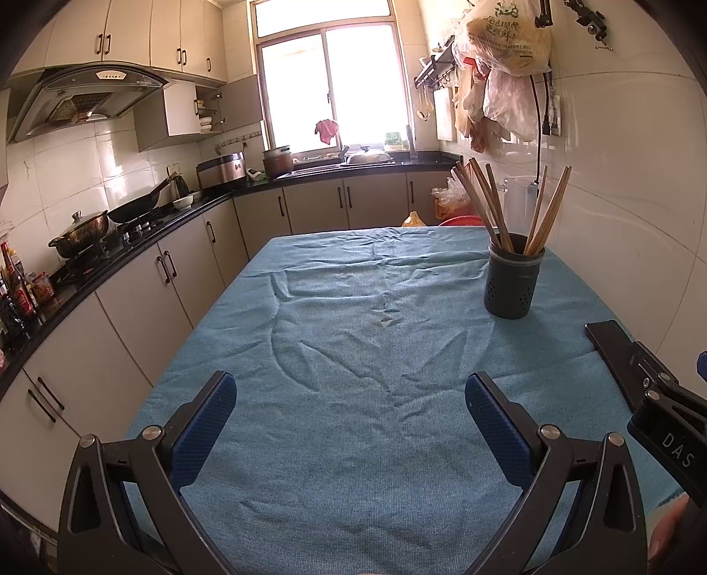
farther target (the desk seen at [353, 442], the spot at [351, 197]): the spot at [351, 197]
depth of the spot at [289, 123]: 183.8 cm
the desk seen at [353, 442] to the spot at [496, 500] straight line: 13.9 cm
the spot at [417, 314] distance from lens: 37.5 cm
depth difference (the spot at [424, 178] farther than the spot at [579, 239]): 93.2 cm
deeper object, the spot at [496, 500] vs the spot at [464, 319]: the spot at [464, 319]
